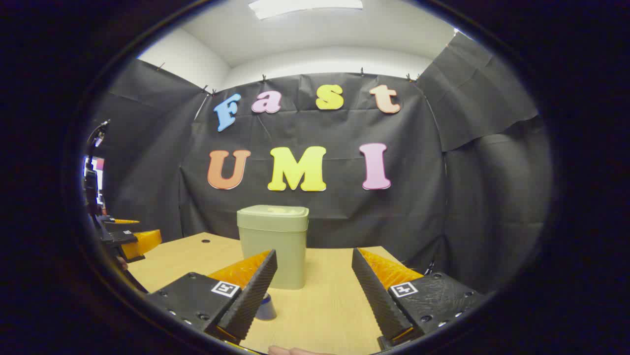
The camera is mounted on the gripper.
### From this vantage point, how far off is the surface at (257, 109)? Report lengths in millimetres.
989 mm

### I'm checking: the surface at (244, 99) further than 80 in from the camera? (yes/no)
no

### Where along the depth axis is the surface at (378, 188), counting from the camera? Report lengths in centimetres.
82.7 cm

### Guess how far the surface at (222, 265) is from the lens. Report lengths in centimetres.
48.1 cm

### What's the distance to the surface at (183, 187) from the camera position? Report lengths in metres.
0.827 m

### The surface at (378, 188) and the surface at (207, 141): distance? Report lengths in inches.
48.8 in

